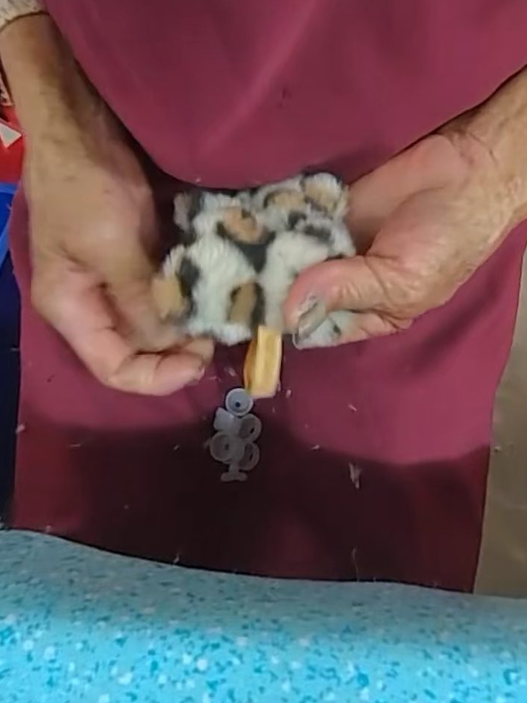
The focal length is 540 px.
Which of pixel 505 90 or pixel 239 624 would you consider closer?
pixel 239 624

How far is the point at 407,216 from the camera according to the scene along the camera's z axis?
22.0 cm

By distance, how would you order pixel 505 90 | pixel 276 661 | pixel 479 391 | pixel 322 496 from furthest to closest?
pixel 479 391
pixel 322 496
pixel 505 90
pixel 276 661

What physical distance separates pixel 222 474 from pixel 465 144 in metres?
0.219

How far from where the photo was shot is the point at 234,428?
330mm

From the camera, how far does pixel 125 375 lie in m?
0.247

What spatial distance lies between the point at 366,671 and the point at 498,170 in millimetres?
184

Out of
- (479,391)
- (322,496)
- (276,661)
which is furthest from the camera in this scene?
(479,391)

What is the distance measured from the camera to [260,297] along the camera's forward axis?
0.705ft

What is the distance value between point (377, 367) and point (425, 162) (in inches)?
4.21

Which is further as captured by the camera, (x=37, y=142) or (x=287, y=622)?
(x=37, y=142)

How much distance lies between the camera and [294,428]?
29.1 cm

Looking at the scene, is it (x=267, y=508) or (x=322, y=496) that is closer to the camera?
(x=322, y=496)

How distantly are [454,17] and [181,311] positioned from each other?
0.148 m

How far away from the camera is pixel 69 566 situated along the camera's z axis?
155 millimetres

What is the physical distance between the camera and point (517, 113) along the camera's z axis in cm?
22.0

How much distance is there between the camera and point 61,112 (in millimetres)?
233

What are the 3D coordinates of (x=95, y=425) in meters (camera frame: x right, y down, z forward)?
(-0.086, 0.035, 0.288)

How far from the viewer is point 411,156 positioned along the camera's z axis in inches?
8.94

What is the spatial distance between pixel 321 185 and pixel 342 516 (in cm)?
15.5

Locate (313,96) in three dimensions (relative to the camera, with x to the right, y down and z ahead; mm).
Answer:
(19, -98, 193)

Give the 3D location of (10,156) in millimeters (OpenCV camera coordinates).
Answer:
(-452, -358, 938)

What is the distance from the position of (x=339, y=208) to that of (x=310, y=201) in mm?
16
